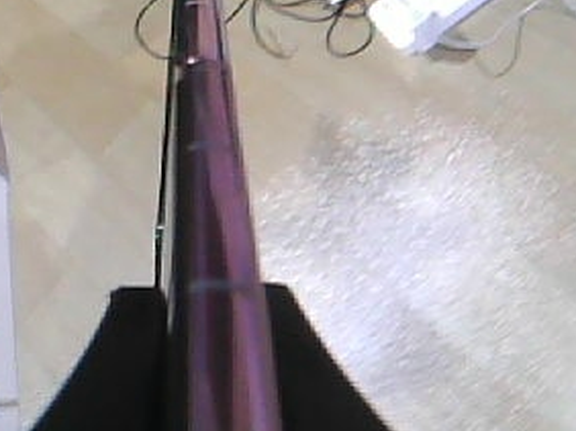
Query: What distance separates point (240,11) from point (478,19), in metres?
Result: ~0.35 m
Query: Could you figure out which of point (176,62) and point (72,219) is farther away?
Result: Looks like point (72,219).
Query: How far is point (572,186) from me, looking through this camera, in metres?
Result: Estimated at 1.20 m.
